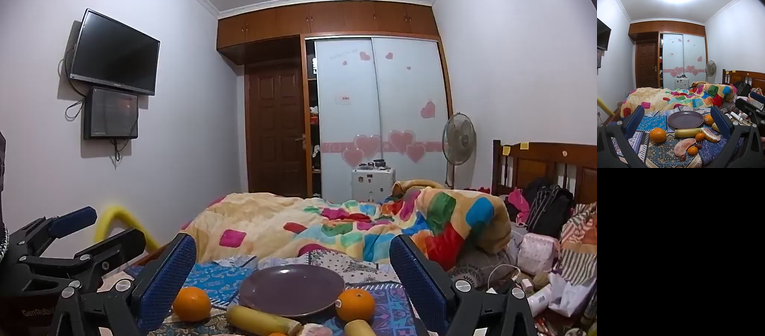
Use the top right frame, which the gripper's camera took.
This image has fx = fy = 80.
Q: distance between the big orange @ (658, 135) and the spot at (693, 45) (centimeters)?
~247.4cm
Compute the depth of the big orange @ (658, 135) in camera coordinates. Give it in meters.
~0.238m
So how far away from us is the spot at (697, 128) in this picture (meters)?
~0.291m
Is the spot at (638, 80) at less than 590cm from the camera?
yep
